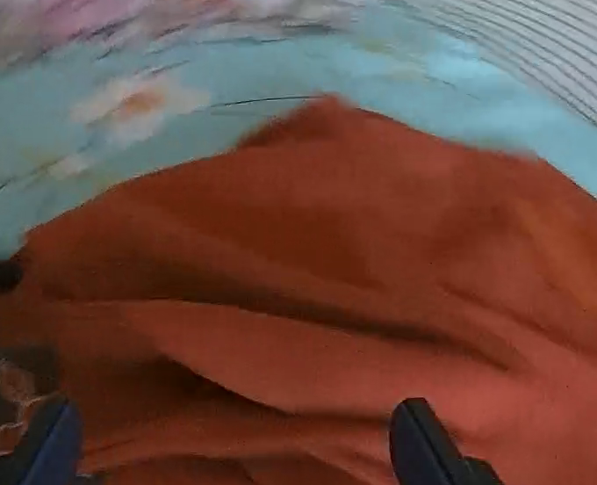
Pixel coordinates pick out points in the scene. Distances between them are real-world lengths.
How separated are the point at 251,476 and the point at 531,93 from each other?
43.1 cm

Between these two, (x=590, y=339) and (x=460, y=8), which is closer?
(x=590, y=339)

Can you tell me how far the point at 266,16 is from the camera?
49.9 cm

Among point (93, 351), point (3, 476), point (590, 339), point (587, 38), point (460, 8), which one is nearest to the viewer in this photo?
point (3, 476)

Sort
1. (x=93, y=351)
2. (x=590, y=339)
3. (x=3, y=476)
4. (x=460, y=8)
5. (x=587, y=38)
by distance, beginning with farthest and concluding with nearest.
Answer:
(x=460, y=8) > (x=587, y=38) > (x=590, y=339) > (x=93, y=351) > (x=3, y=476)

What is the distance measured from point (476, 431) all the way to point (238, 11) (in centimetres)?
42.8

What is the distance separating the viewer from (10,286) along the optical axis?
0.638 feet

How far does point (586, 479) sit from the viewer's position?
21.5cm

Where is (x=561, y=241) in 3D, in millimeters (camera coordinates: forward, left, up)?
(326, -173, 2)

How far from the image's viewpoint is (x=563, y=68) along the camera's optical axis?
1.419 feet

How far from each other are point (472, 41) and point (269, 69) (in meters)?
0.210

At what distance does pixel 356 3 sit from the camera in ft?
1.789

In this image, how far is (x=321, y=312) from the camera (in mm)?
243

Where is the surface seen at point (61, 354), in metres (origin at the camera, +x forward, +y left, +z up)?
(0.190, 0.090, -0.043)

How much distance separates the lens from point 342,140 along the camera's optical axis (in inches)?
13.65

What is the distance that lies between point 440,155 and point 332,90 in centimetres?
13.9

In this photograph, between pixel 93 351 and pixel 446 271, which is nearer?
pixel 93 351

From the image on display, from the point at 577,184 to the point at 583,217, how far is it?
0.051 meters

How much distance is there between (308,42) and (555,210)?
29.7 cm

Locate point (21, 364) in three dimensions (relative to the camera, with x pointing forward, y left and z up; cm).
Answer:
(18.3, 10.4, -4.6)

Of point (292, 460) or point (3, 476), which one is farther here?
point (292, 460)

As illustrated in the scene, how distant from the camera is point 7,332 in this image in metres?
0.183

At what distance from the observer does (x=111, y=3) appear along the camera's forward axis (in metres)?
0.453
